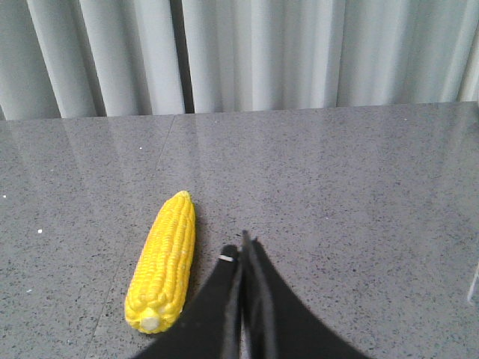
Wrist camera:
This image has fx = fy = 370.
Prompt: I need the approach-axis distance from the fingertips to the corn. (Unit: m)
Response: 0.144

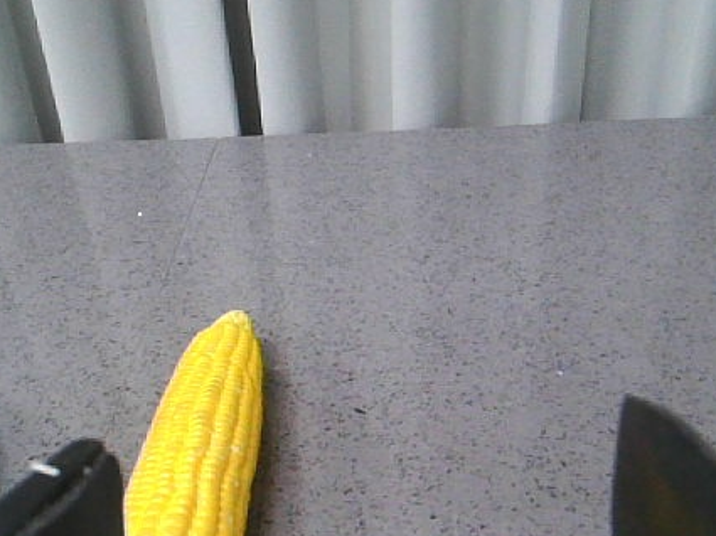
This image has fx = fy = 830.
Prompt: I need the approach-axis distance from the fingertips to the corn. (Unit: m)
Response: 0.157

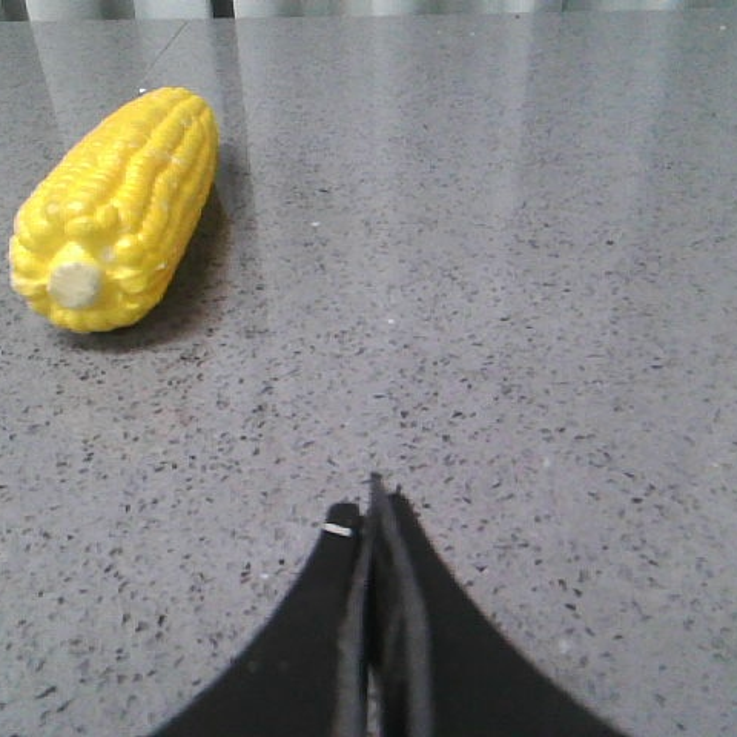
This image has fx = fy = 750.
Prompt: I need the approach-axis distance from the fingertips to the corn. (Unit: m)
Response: 0.118

